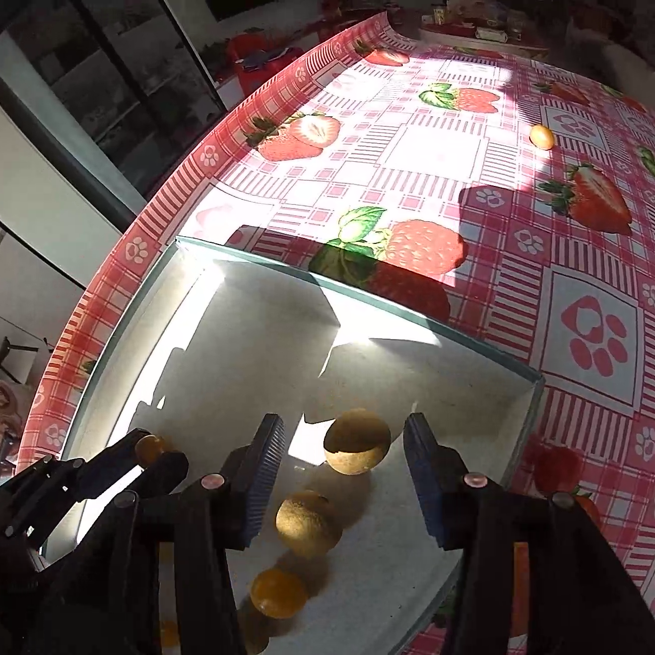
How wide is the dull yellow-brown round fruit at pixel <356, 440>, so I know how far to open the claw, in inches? Somewhere near 1.0in.
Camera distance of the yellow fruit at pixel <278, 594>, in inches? It's 3.7in away.
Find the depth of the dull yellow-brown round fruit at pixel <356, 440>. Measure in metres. 0.112m or so.
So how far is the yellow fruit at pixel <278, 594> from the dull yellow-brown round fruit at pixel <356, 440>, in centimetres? It's about 7.6cm.
